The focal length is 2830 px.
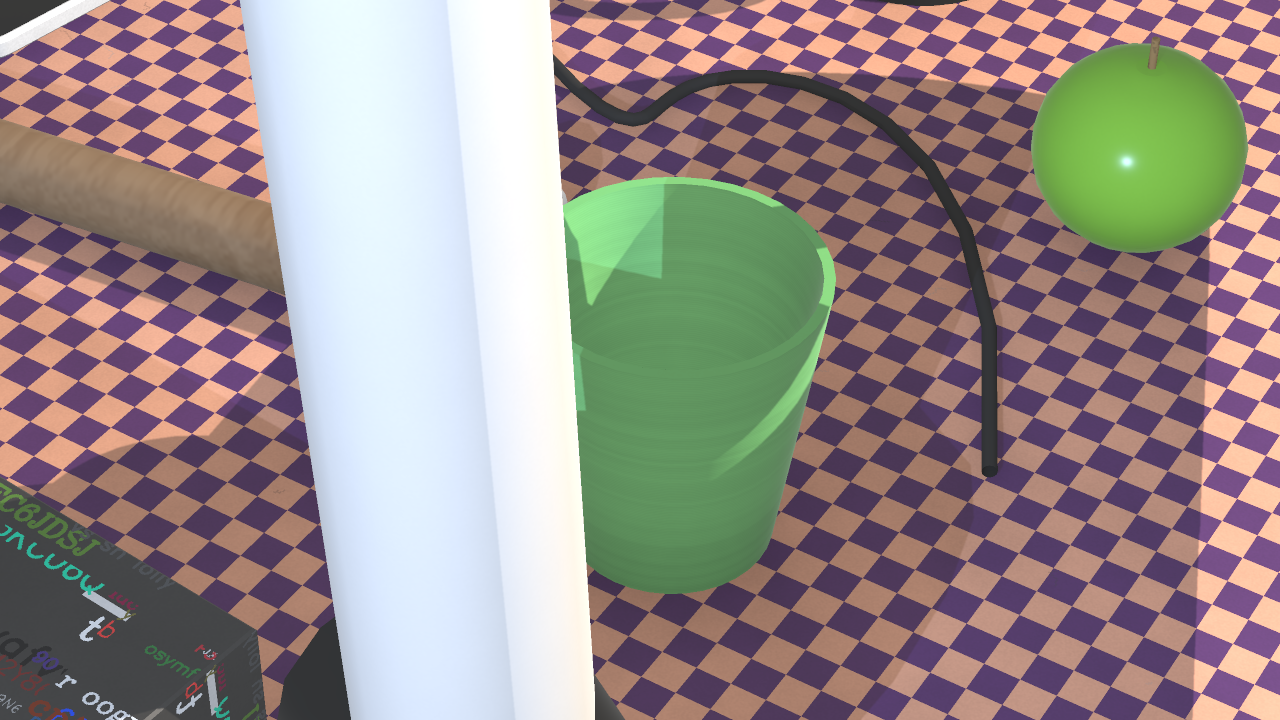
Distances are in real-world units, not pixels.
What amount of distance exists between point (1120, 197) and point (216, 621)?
1.030ft

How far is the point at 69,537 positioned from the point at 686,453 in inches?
6.07

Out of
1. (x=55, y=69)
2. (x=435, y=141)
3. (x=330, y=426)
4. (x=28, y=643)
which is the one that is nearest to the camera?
(x=435, y=141)

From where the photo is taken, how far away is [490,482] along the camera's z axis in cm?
49.6

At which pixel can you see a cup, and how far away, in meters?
[689, 432], 0.708 meters

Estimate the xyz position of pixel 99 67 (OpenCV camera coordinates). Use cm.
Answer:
(-17.9, -9.7, 94.0)

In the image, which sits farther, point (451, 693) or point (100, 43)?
point (100, 43)

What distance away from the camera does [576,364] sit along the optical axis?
0.702m

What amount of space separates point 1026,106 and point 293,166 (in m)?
0.511

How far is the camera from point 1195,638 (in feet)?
2.458

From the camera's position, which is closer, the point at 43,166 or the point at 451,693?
the point at 451,693

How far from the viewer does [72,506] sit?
782mm

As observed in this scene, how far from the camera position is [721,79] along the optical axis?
0.933 metres

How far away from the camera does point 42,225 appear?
34.47 inches

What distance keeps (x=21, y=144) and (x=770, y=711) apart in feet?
0.998

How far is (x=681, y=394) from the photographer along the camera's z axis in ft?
2.287

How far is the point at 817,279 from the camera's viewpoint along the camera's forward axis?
731 millimetres

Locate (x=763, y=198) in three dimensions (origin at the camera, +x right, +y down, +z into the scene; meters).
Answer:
(0.033, -0.043, 0.747)
